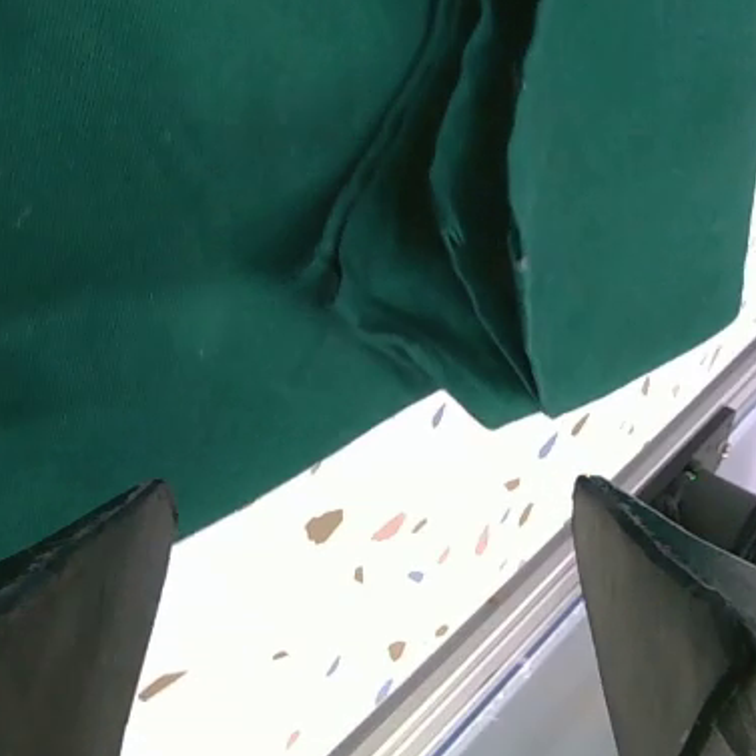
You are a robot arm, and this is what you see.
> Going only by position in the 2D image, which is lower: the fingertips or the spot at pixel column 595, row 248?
the fingertips
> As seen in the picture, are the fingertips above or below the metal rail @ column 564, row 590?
above
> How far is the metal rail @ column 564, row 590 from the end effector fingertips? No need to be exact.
around 0.41 m
